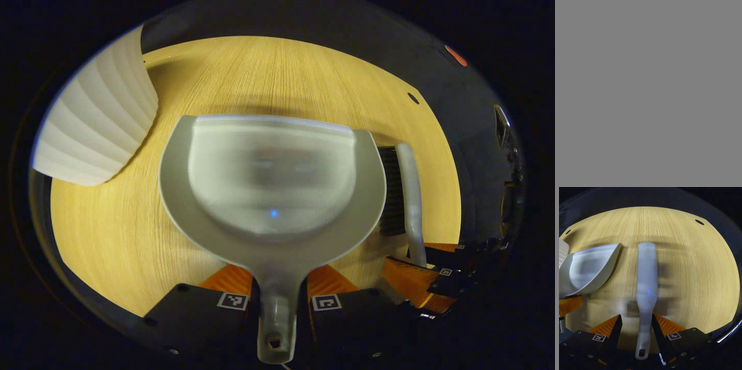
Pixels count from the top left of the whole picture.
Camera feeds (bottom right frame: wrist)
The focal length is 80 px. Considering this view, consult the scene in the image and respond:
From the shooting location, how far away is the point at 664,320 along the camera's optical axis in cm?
11.2

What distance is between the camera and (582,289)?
0.348ft

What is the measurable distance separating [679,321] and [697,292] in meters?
0.078

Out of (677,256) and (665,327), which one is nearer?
(665,327)

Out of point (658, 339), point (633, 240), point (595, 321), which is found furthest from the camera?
point (633, 240)

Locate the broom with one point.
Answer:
(646, 275)

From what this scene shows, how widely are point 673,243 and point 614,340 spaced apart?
0.811 ft

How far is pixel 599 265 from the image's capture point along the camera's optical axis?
168 millimetres

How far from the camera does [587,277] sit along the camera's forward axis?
15.9cm

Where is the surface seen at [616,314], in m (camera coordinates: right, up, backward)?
(-0.066, -0.084, -0.140)

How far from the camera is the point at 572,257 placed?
6.45 inches

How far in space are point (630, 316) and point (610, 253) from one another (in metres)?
0.173

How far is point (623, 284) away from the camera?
156 millimetres

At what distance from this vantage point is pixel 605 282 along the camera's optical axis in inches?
6.09

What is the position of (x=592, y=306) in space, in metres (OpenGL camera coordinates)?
(-0.128, -0.074, -0.139)

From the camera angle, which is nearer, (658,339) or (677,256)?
(658,339)

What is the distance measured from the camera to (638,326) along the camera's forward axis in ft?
0.448

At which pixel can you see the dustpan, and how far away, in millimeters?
(587, 268), 164 millimeters

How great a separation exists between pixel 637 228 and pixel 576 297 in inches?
10.38
